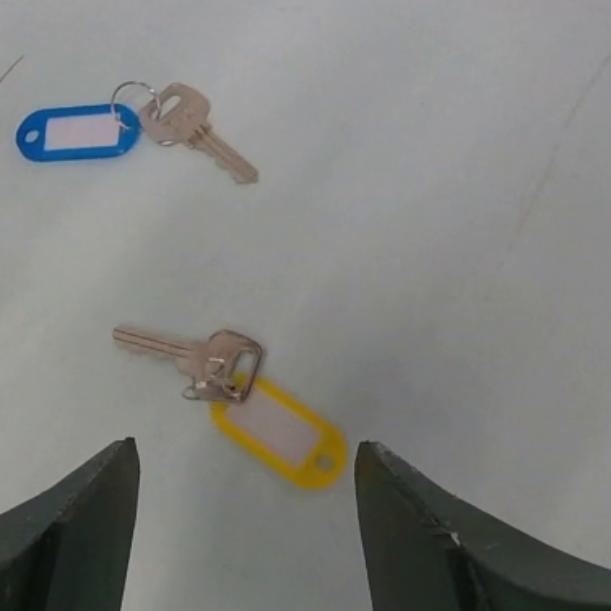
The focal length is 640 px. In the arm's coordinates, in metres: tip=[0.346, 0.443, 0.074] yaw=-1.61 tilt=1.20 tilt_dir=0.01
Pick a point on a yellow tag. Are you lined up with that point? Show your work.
Yellow tag: at (296, 442)
Where the gripper would land if lowered vertically: (270, 491)
Offset right in the image ≈ 0.008 m
Offset up in the image ≈ 0.015 m
Image right, in the arm's axes = (cos(yaw), sin(yaw)) = (cos(-1.61), sin(-1.61)) = (-0.039, -0.999)
Image up, in the arm's axes = (-sin(yaw), cos(yaw)) = (0.999, -0.039)
Move = offset right × image right + offset up × image up = 0.008 × (-0.039, -0.999) + 0.015 × (0.999, -0.039) = (0.015, -0.009) m
Goal = tip + move = (0.346, 0.443) + (0.015, -0.009) = (0.361, 0.434) m
Length of the move = √(0.015² + (-0.009)²) = 0.017 m
Lined up (within 0.02 m)? 0.017 < 0.02, so yes
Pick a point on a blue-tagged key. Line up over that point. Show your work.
Blue-tagged key: at (78, 130)
Where the gripper would land if lowered vertically: (270, 491)
Offset right in the image ≈ -0.069 m
Offset up in the image ≈ 0.135 m
Image right, in the arm's axes = (cos(yaw), sin(yaw)) = (cos(-1.61), sin(-1.61)) = (-0.039, -0.999)
Image up, in the arm's axes = (-sin(yaw), cos(yaw)) = (0.999, -0.039)
Move = offset right × image right + offset up × image up = -0.069 × (-0.039, -0.999) + 0.135 × (0.999, -0.039) = (0.138, 0.064) m
Goal = tip + move = (0.346, 0.443) + (0.138, 0.064) = (0.484, 0.507) m
Length of the move = √(0.138² + 0.064²) = 0.152 m
Lined up to begin with (within 0.02 m)? 0.152 ≥ 0.02, so no
